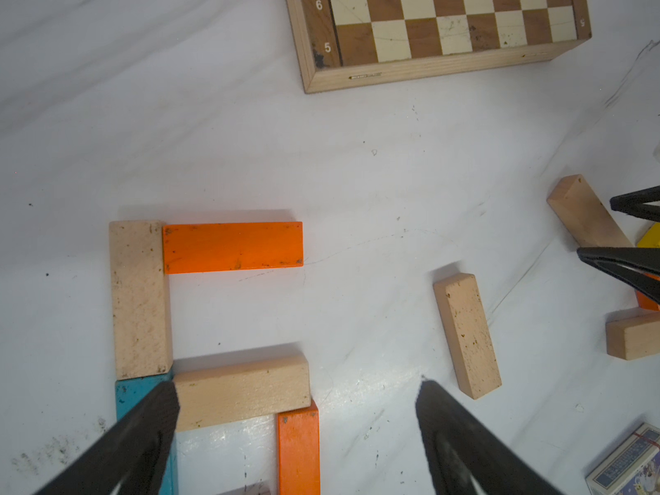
I want to know the distance between the gripper fingertips and the teal block seen at <133, 389>.
A: 127 mm B: 342 mm C: 209 mm
A
Distance from the end of the fingers to the pale block seen at <141, 298>, please.
A: 58 mm B: 28 mm C: 253 mm D: 122 mm
D
Say whether the orange top bar seen at <204, 246> is less than 200 mm from the pincer tips.
A: No B: Yes
B
